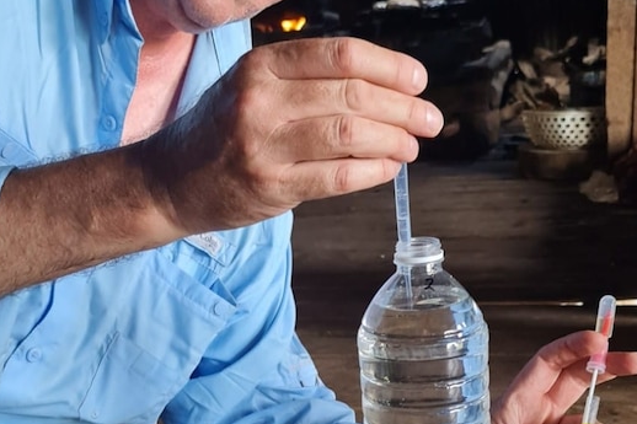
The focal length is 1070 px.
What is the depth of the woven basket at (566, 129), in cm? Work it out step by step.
Edge pixels: (521, 126), (602, 124)
Actual size ≈ 30.9 cm
Apparent size = √((602 − 521)² + (126 − 124)²) = 81 px
Distance from the camera = focal length × actual size / apparent size = 1070 × 30.9 / 81 = 408.2 cm
